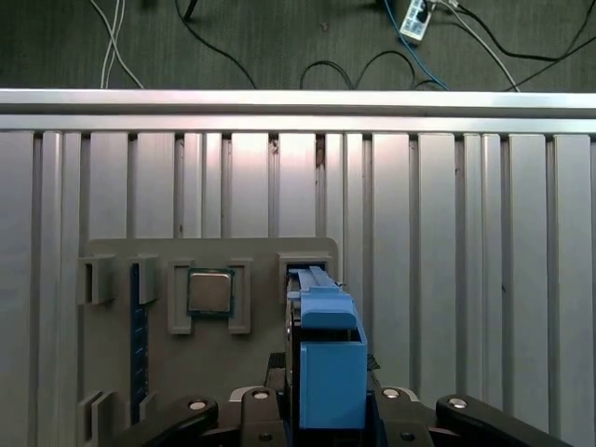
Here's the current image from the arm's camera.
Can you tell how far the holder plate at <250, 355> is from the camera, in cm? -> The depth is 30.1 cm.
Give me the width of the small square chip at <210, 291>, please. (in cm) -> Looks like 3.4 cm.
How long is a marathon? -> About 42.2 kilometres
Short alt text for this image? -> Robot gripper over a grooved metal table
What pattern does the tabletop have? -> It has straight parallel grooves running up and down the image.
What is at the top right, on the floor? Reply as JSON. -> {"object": "power strip"}
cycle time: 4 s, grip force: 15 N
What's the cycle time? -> The cycle time is 4 s.
